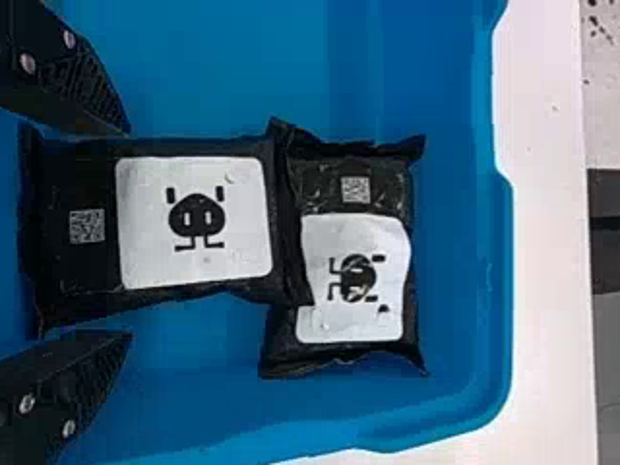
From the image, the width of the white printed label seen at x=386, y=324 is estimated at 5.1 centimeters.
The white printed label seen at x=386, y=324 sits 22.2 centimeters from the camera.
